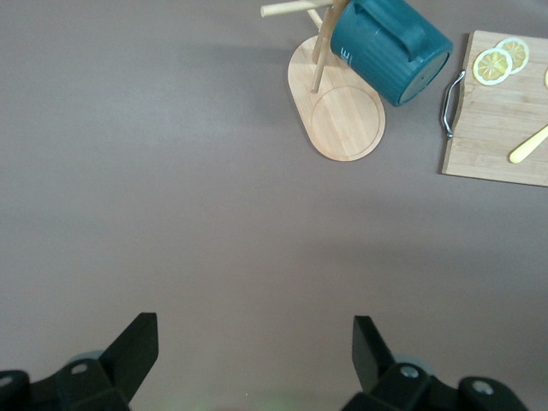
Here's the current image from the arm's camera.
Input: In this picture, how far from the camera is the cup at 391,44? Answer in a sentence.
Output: Judging by eye, the cup at 391,44 is 31 centimetres from the camera.
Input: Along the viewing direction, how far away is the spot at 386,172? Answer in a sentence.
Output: Looking through the camera, the spot at 386,172 is about 60 centimetres away.
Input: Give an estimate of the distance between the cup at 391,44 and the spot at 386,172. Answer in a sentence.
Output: The cup at 391,44 and the spot at 386,172 are 32 centimetres apart.
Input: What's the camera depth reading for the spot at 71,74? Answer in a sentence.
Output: From the lens, the spot at 71,74 is about 58 centimetres away.
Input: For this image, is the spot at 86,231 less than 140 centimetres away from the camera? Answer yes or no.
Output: yes
